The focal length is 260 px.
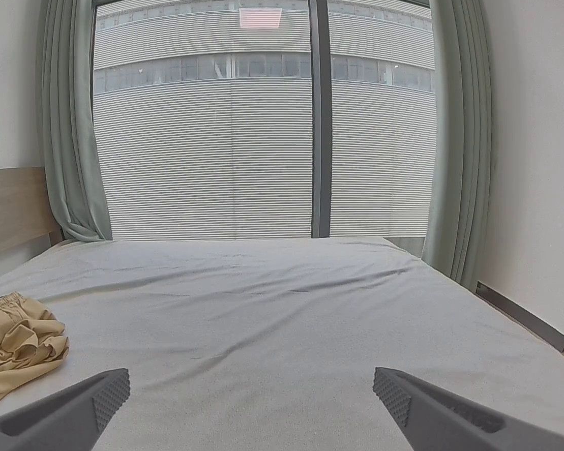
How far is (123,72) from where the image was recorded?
4.222 feet

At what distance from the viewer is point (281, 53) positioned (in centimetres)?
142.6

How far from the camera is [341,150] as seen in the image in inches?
58.28

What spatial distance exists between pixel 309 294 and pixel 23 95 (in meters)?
1.810

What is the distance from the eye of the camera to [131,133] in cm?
137.3

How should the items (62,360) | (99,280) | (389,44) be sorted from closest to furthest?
1. (62,360)
2. (99,280)
3. (389,44)

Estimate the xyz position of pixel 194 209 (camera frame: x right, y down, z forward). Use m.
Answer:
(-0.526, -0.101, 1.527)

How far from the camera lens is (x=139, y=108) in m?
1.351

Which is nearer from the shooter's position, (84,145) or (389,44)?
(84,145)

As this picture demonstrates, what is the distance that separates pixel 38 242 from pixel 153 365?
4.372ft

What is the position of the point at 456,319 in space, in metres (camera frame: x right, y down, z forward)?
(0.493, 0.253, 0.645)

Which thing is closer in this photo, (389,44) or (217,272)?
(217,272)

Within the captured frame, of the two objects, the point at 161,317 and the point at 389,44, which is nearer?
the point at 161,317

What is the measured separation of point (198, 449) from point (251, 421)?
0.096 meters

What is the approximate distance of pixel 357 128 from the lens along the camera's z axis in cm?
146.9

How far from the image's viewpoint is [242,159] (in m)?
1.520

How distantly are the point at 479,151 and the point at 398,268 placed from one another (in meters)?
1.033

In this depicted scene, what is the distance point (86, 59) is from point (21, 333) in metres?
1.518

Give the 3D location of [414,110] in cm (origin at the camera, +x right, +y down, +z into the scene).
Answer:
(81.7, -70.4, 147.9)

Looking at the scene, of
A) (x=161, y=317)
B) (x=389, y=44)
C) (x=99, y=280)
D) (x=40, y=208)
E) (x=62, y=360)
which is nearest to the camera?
(x=62, y=360)

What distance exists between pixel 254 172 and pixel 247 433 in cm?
137.3

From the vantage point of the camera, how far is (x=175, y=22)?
50.34 inches

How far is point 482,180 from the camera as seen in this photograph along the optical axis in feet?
4.632
